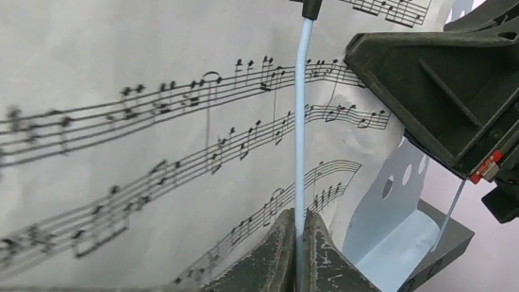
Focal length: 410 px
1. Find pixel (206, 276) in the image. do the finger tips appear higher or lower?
higher
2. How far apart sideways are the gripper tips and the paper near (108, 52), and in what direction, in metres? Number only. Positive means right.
-0.045
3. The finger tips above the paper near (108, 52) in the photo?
no
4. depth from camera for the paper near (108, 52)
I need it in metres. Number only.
0.097
